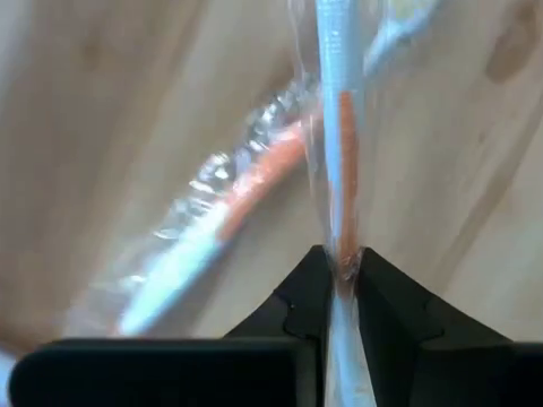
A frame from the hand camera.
The image puts pixel (514, 275) at a depth of 16.5 centimeters.
Between pixel (186, 369) and pixel (27, 305), the nearer to the camera turns out to be pixel (186, 369).
Measured from the camera, pixel (375, 351) is 8.2 centimeters away.
Seen from the camera, pixel (501, 390) lies at a depth of 3.6 centimeters.
From the lens, pixel (14, 140) is about 11.9 centimeters away.
Pixel (479, 294) appears at a camera distance of 16.5 centimeters.
The vector from pixel (27, 305) to pixel (14, 140) has a length of 5.7 centimeters.
In the real scene, pixel (514, 275) and pixel (375, 351) are separated by 12.5 centimeters, point to point.
